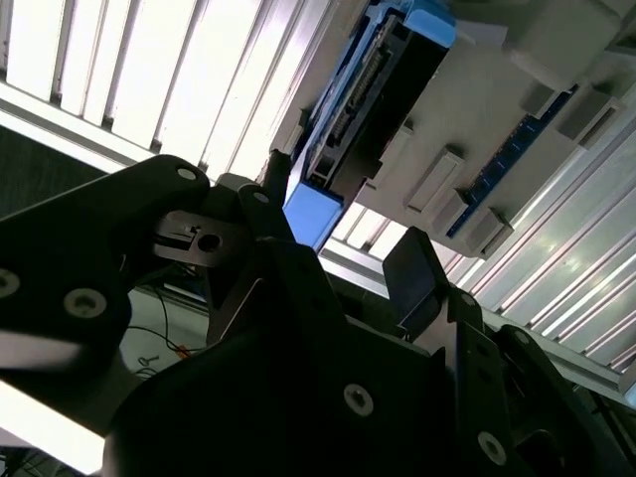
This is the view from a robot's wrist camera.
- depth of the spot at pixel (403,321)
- ~5.1 in.
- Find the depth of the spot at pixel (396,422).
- ~2.6 in.
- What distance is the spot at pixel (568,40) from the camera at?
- ~5.4 in.
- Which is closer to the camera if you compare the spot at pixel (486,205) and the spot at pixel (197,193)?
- The spot at pixel (197,193).
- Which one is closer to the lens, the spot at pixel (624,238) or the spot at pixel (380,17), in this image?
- The spot at pixel (380,17).
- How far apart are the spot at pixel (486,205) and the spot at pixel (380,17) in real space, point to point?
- ~8.4 in.
